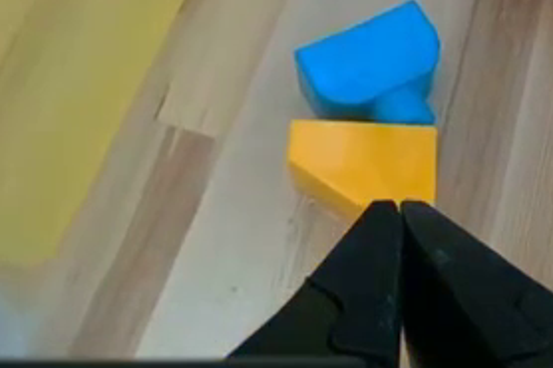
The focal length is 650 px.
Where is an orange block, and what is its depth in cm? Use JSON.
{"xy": [367, 160], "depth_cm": 27.0}
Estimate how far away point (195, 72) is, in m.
0.328
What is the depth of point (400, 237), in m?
0.089
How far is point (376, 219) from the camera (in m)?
0.096
